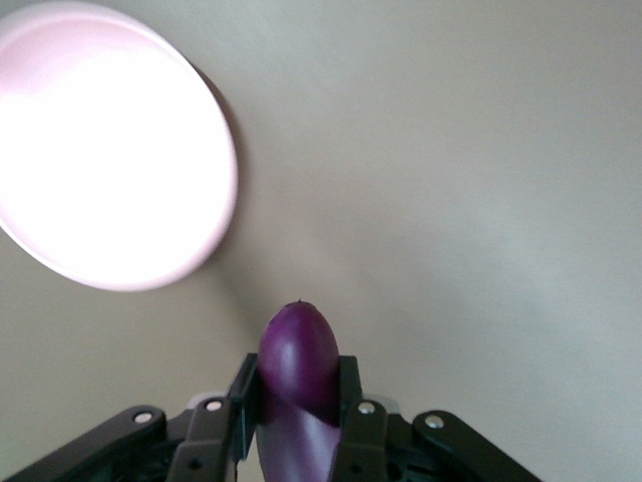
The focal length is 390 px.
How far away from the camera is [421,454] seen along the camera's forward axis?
0.105 m

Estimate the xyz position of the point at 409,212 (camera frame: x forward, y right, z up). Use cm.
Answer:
(31.2, 6.9, 2.6)

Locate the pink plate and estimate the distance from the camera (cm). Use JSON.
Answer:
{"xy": [99, 151], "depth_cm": 29.8}

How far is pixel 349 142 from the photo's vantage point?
0.973 feet

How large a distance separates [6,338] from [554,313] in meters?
0.497

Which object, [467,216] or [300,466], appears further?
[467,216]

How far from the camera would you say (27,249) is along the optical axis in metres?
0.306

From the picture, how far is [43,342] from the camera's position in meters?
0.359

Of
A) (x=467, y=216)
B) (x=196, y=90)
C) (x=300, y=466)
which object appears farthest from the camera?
(x=467, y=216)

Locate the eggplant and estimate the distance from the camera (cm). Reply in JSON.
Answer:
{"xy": [298, 364], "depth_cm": 14.4}

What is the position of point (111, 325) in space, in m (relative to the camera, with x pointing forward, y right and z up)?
(0.351, -0.193, -0.073)

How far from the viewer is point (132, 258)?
321 mm

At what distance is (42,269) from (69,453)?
0.304m

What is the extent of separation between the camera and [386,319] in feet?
1.121

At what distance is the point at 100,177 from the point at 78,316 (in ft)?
0.442

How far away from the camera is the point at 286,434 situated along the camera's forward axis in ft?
0.476

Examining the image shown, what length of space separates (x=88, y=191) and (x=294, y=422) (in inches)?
10.40

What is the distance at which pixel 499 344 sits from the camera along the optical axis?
34.7cm

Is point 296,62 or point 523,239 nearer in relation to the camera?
point 296,62
